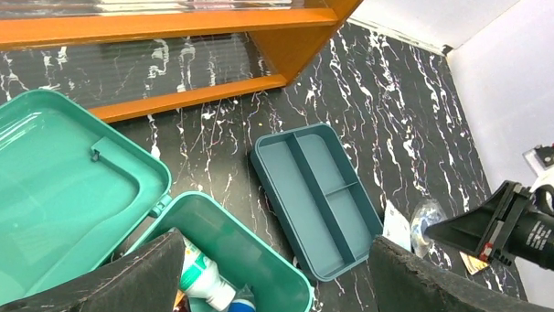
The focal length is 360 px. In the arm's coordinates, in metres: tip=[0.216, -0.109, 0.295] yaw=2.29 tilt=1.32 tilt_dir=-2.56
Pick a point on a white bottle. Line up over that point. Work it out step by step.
White bottle: pixel (200, 281)
Going straight down, the gripper lands at: (145, 308)
Offset right in the image ≈ 0.042 m
Offset up in the image ≈ 0.025 m
Image right, in the arm's axes = (cos(yaw), sin(yaw)) = (cos(2.29), sin(2.29)) = (-0.659, 0.752)
Image up, in the arm's axes = (-sin(yaw), cos(yaw)) = (-0.752, -0.659)
Move = offset right * image right + offset up * image up = 0.042 * (-0.659, 0.752) + 0.025 * (-0.752, -0.659) = (-0.046, 0.015) m
Goal = tip + move = (0.216, -0.109) + (-0.046, 0.015) = (0.170, -0.094) m
Length of the move = sqrt((-0.046)^2 + 0.015^2) = 0.048 m
Lined up before the move (within 0.02 m)? 0.048 >= 0.02, so no
